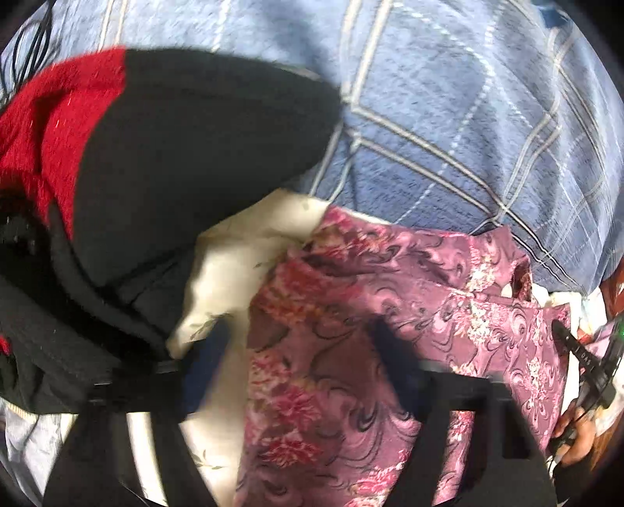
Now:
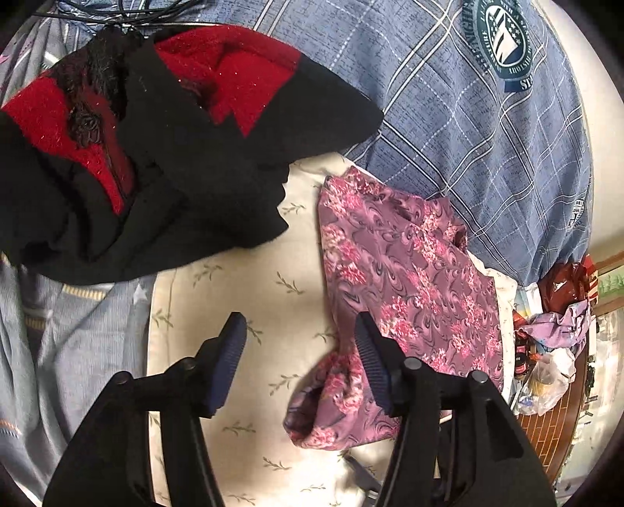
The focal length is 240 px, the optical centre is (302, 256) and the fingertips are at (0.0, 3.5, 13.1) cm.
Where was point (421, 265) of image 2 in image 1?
[467, 357]
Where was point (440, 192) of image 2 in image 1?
[491, 221]
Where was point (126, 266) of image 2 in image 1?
[32, 406]
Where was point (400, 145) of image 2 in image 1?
[407, 151]
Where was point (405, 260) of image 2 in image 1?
[439, 361]
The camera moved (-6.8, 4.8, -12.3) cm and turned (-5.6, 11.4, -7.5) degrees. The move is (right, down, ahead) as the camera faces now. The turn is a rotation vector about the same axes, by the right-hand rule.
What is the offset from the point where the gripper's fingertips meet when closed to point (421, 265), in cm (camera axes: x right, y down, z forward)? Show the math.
In image 1: (467, 357)
Lens distortion: too large to triangulate
Depth by eye: about 29.3 cm
Right of the camera: about 15.9 cm
Down from the camera: about 1.2 cm
From the fingertips = (right, down, depth) - fingertips = (15.9, 1.2, 29.3) - (0.0, 3.5, 13.1) = (15.9, -2.3, 16.2) cm
Between the fingers? no
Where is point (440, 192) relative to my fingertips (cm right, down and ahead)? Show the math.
In image 1: (491, 221)
Lens distortion: too large to triangulate
Depth by eye: about 27.8 cm
Right of the camera: about 18.6 cm
Down from the camera: about -8.7 cm
From the fingertips = (right, down, depth) - fingertips = (18.6, -8.7, 27.8) - (0.0, 3.5, 13.1) = (18.6, -12.2, 14.7) cm
Between the fingers? no
